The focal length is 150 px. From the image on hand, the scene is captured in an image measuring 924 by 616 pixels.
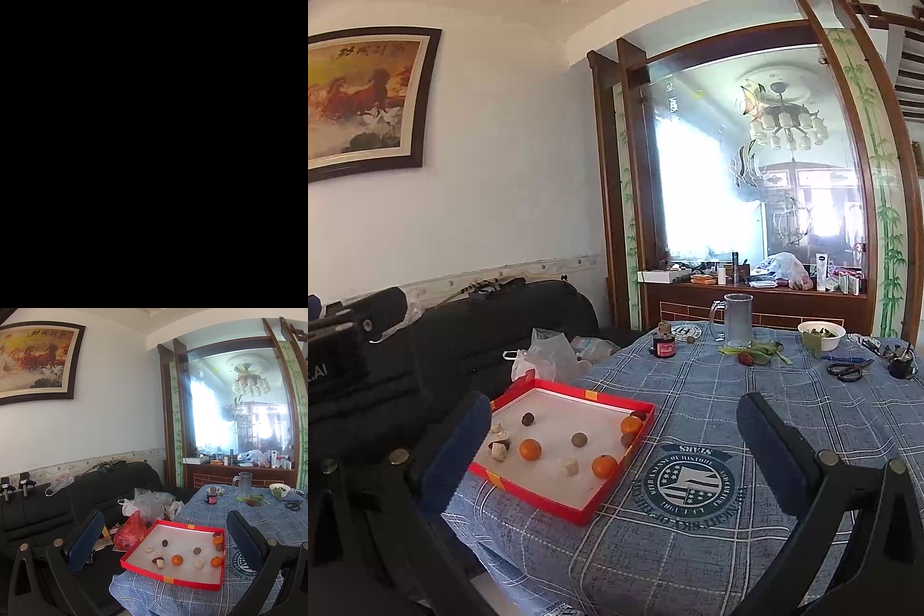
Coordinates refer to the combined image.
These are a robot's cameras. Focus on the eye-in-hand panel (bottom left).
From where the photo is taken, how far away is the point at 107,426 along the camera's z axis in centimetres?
143.4

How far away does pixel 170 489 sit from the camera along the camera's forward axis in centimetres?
163.4

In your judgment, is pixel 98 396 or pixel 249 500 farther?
pixel 98 396

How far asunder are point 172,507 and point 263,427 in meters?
1.18

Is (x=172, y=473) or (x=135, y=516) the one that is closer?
(x=135, y=516)

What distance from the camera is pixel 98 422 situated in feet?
4.45

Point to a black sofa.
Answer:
(37,517)

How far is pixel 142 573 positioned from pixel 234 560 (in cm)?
26.0

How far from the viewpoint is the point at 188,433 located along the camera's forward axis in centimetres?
166.0

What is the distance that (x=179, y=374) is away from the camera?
1567 mm

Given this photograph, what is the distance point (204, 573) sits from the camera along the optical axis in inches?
10.73

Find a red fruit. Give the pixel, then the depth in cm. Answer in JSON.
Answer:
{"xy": [250, 502], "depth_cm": 61.0}

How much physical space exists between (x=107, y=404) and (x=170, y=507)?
3.909ft

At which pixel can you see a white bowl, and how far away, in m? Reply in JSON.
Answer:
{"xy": [279, 489], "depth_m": 0.623}

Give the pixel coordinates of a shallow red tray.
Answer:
[141,566]

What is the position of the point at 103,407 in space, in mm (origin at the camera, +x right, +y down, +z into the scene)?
(-523, -561, 1378)

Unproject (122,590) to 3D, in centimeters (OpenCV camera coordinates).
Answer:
(-8.8, 31.6, 25.2)

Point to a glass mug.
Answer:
(245,484)

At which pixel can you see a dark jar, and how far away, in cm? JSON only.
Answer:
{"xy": [212, 497], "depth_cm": 70.1}

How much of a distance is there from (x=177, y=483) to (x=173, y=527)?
141.7cm

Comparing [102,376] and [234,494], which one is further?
[102,376]

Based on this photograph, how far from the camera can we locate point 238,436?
133.2 centimetres

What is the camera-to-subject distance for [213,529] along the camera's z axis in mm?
451
